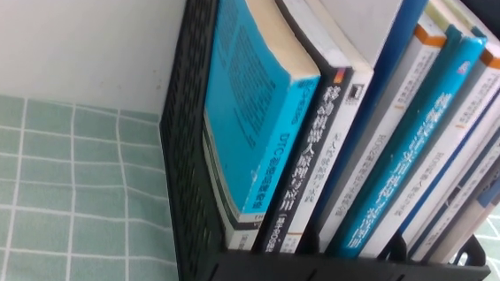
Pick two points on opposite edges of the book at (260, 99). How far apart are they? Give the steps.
Real size ~ 17.4 cm
Edge pixels: (240, 249), (274, 2)
Apparent size = sqrt((274 - 240)**2 + (249 - 2)**2) = 249 px
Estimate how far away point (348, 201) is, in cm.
41.0
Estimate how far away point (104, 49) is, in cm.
58.0
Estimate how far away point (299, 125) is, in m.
0.318
